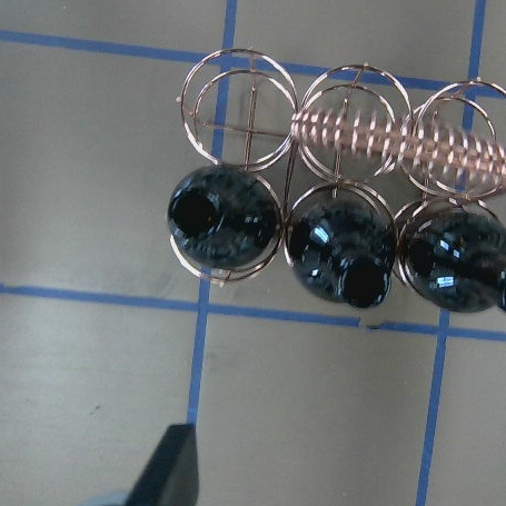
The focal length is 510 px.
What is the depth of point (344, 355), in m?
0.509
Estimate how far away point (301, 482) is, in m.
0.516
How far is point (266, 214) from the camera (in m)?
0.333
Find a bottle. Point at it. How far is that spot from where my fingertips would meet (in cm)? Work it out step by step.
Where the fingertips would meet: at (350, 433), depth ≈ 16.0 cm
Bottle: at (224, 215), depth ≈ 24.2 cm
Ahead = object depth − fingertip depth = 24.2 − 16.0 = 8.2 cm
Right of the fingertips ≈ -5.4 cm
Down from the fingertips ≈ -7.2 cm
Total distance = √(ahead² + right² + down²) = √(8.2² + (-5.4)² + (-7.2)²) = 12.2 cm
